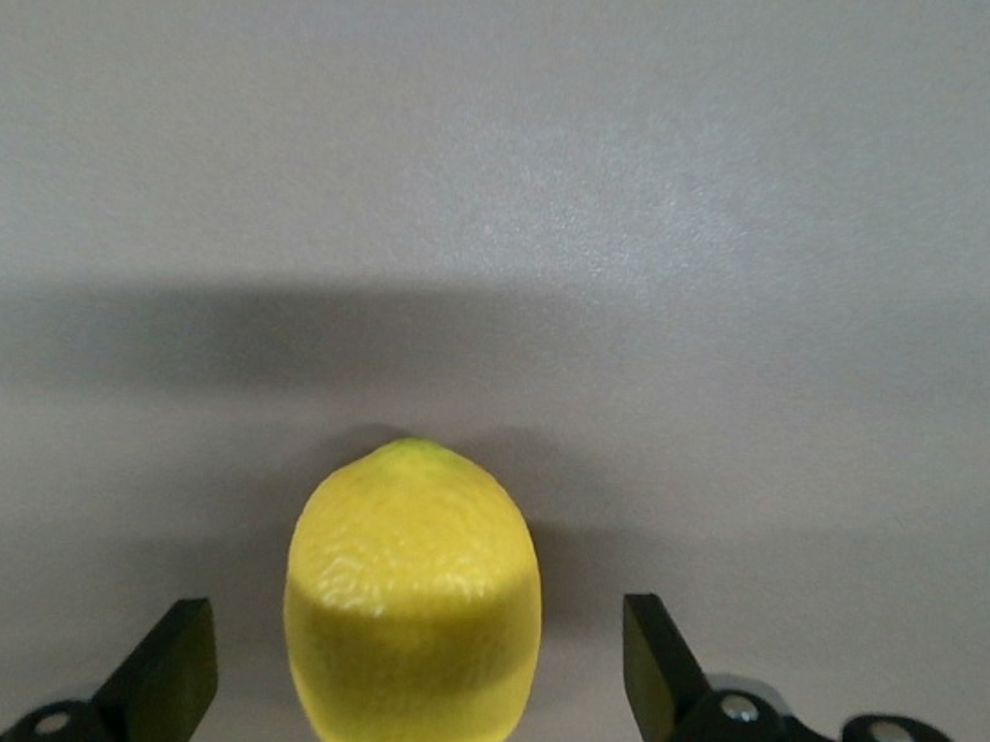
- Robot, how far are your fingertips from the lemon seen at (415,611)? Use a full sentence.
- Distance from the claw tips to the lemon seen at (415,611) is estimated at 0.5 centimetres.
